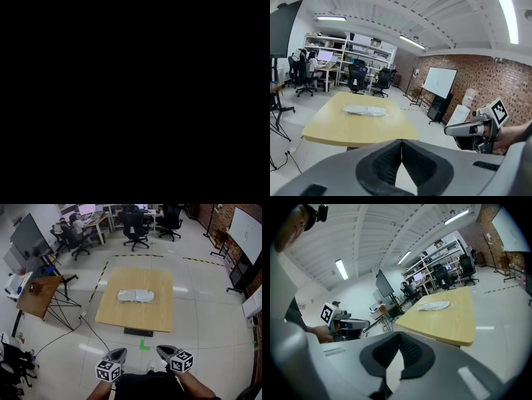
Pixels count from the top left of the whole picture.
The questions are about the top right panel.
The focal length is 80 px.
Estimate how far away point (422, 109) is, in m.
3.249
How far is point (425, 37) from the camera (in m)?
2.779
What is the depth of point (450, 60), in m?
2.529
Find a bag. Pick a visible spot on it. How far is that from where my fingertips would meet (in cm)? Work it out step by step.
Where the fingertips would meet: at (406, 137), depth: about 11.0 cm
Bag: at (366, 109), depth: about 52.2 cm
Ahead = object depth - fingertip depth = 52.2 - 11.0 = 41.2 cm
Right of the fingertips: about -24.3 cm
Down from the fingertips: about 0.9 cm
Distance = sqrt(ahead^2 + right^2 + down^2) = sqrt(41.2^2 + (-24.3)^2 + 0.9^2) = 47.8 cm
